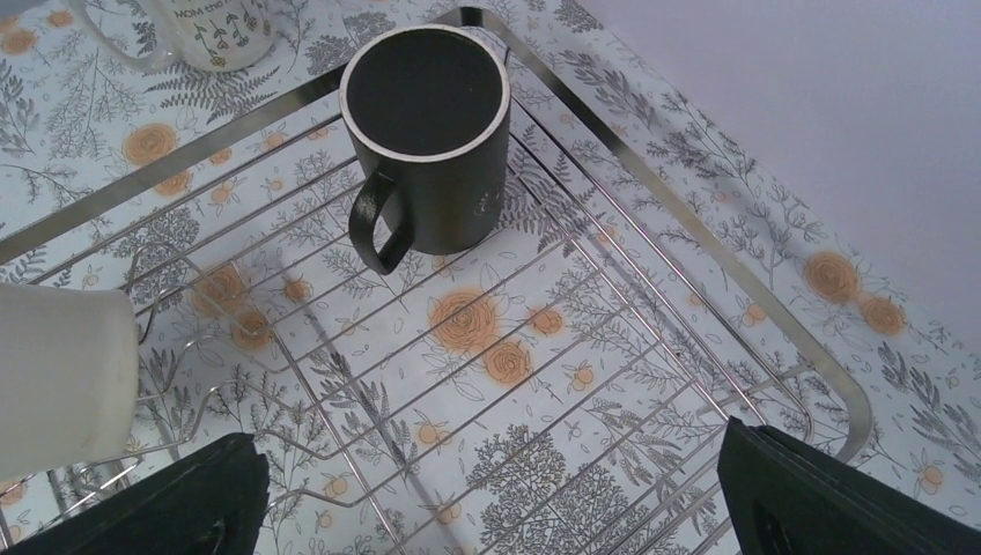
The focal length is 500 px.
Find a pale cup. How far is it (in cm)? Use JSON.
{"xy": [214, 29], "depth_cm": 37.6}
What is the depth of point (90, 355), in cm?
22.3
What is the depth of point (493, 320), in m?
0.34
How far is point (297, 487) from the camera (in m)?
0.30
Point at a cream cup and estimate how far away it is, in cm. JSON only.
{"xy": [58, 370], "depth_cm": 21.3}
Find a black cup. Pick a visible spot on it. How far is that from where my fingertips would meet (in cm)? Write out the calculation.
Where the fingertips would meet: at (502, 458), depth ≈ 9.5 cm
Black cup: at (426, 133), depth ≈ 23.0 cm
Forward = object depth - fingertip depth = 23.0 - 9.5 = 13.5 cm
Right of the fingertips ≈ -3.3 cm
Down from the fingertips ≈ -10.3 cm
Distance = sqrt(forward^2 + right^2 + down^2) = sqrt(13.5^2 + (-3.3)^2 + (-10.3)^2) = 17.3 cm
